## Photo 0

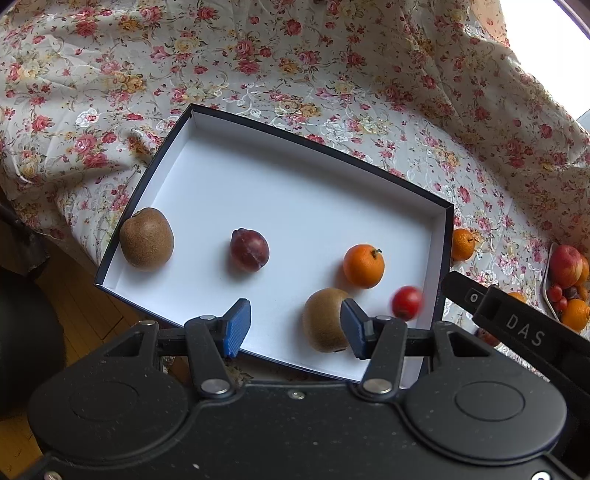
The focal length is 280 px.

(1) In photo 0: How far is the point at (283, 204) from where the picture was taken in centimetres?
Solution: approx. 29.2 cm
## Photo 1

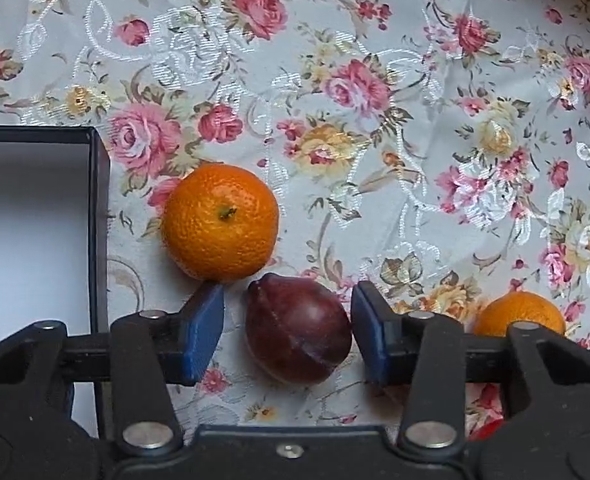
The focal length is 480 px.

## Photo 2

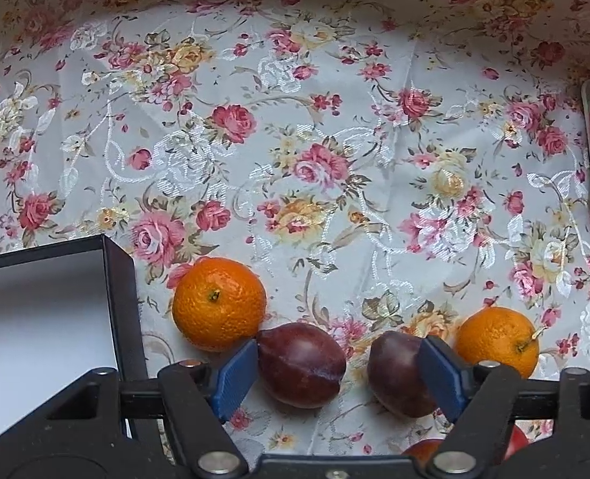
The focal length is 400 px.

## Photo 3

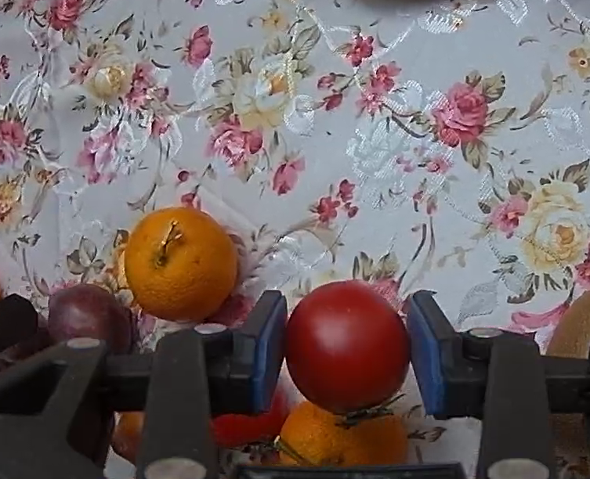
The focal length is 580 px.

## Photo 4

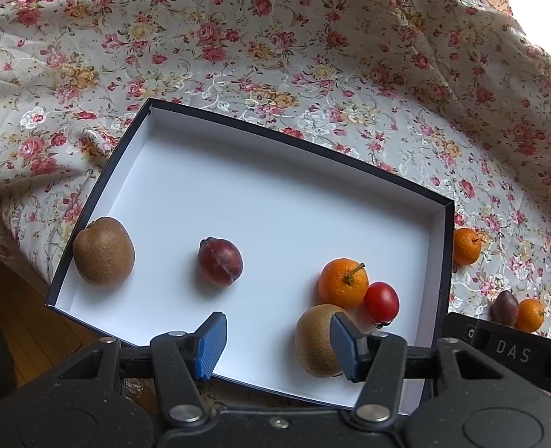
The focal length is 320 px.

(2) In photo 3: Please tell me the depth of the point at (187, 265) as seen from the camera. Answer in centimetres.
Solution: approx. 20.3 cm
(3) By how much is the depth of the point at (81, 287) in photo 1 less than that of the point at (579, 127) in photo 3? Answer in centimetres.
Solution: 2.5 cm
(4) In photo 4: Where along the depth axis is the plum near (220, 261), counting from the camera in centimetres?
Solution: approx. 24.3 cm
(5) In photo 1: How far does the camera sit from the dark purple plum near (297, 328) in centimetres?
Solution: approx. 14.8 cm
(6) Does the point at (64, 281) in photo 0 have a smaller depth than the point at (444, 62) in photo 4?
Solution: nope
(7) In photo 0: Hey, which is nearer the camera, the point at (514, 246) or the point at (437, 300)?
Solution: the point at (437, 300)
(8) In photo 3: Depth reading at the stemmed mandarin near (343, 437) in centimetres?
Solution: approx. 18.4 cm
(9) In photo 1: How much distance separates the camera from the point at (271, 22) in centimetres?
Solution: approx. 19.5 cm
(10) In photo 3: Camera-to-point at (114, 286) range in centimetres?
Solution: approx. 24.8 cm
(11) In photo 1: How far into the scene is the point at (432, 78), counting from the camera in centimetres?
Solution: approx. 20.7 cm
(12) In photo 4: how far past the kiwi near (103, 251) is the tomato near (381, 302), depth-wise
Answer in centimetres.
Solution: approx. 4.0 cm
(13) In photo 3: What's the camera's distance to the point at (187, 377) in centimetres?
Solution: approx. 8.2 cm
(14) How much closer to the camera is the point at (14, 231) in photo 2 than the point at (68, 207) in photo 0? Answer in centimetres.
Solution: 5.9 cm
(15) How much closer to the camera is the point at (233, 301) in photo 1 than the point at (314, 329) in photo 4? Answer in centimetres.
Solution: 4.6 cm
